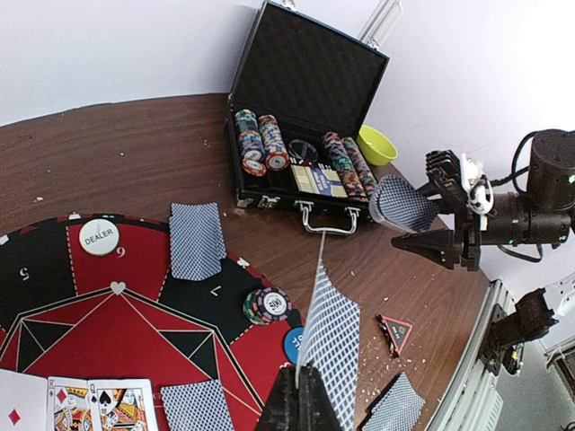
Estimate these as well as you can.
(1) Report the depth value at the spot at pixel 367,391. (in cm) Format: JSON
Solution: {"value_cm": 33.3}
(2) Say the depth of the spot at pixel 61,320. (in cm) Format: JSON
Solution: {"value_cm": 22.3}
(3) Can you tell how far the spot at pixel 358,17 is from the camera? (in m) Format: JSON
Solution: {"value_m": 0.654}
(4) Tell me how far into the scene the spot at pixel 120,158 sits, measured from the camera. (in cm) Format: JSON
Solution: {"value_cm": 37.3}
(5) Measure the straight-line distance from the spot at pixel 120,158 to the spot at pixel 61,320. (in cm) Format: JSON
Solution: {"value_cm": 24.0}
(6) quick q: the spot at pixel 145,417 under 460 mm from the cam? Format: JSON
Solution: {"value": true}
